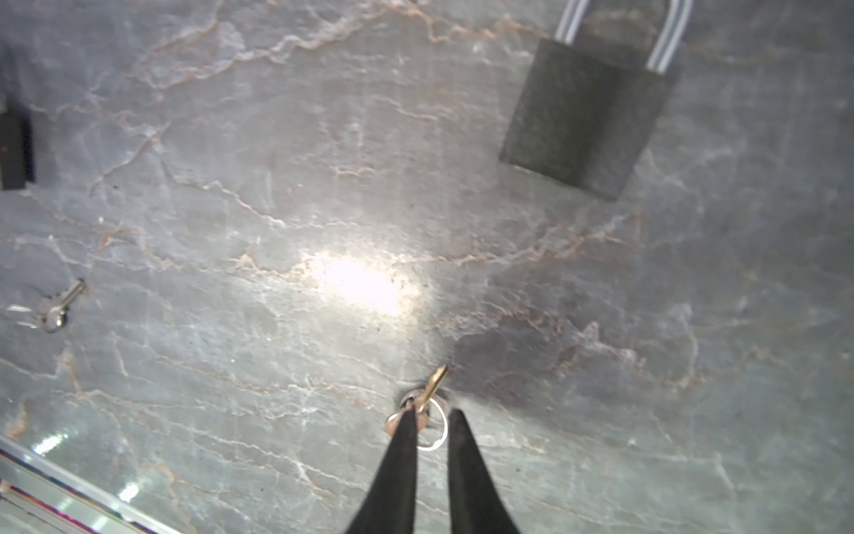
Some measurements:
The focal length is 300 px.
- Moving the large black padlock at column 587, row 116 only sideways to close the gap with the brass key at column 424, row 398, does it go right or left?
- Left.
- Scanning the image left to right, which of the large black padlock at column 587, row 116 or the brass key at column 424, row 398 would the arm reach last?
- The large black padlock.
- To focus on the large black padlock at column 587, row 116 instead of the brass key at column 424, row 398, should a photographer set the lens farther or nearer?
- Nearer.
- In a nearest-first ordering of the large black padlock at column 587, row 116 and the brass key at column 424, row 398 by distance from the camera, would placing the brass key at column 424, row 398 first be wrong or correct?
- Wrong.
